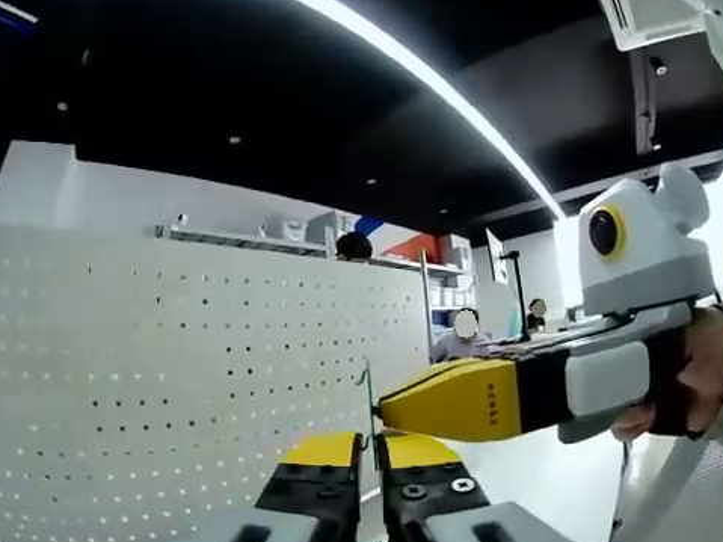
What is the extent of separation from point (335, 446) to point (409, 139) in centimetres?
326.2

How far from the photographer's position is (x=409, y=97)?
7.986 feet

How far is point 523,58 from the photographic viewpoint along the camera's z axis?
1962 mm

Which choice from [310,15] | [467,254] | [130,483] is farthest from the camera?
[467,254]

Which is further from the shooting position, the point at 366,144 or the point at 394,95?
the point at 366,144

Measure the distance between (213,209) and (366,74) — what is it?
5.984 ft

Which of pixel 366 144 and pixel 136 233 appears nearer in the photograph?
pixel 136 233

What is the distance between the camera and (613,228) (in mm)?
115

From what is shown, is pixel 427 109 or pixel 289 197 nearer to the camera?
pixel 427 109

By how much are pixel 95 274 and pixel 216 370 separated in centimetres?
16.4

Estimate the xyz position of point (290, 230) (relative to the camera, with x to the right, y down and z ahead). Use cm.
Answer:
(-65.6, -37.9, 289.9)

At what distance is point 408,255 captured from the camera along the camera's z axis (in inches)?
192.62

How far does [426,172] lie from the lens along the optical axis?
11.951 feet

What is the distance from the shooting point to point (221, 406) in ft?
0.973

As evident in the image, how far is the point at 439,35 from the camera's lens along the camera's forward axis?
1.819 metres

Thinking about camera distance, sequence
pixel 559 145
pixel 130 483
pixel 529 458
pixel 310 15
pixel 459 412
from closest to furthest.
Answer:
pixel 459 412, pixel 130 483, pixel 529 458, pixel 310 15, pixel 559 145

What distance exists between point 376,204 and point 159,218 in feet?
8.792

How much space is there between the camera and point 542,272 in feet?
16.917

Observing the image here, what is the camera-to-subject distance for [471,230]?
5364mm

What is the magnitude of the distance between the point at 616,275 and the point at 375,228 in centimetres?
451.3

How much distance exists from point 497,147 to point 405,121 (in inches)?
36.24

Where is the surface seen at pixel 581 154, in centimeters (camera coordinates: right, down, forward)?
(292.6, -158.2, 331.7)

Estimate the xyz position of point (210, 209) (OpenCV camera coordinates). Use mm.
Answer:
(-1429, -594, 2756)
